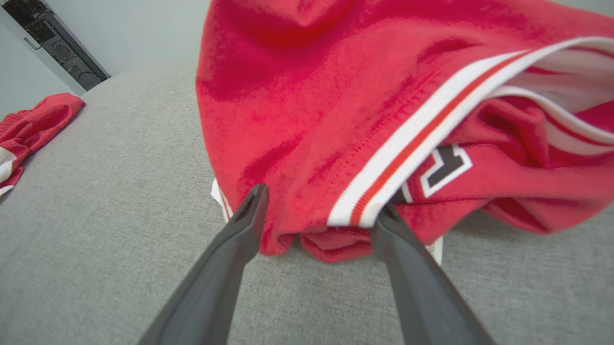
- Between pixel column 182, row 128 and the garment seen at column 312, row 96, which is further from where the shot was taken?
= pixel column 182, row 128
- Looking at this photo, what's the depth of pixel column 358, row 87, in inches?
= 3.8
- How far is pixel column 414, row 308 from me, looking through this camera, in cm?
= 6.1
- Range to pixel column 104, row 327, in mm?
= 137
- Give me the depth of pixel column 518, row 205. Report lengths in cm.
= 9.1
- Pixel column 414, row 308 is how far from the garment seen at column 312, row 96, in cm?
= 9.7
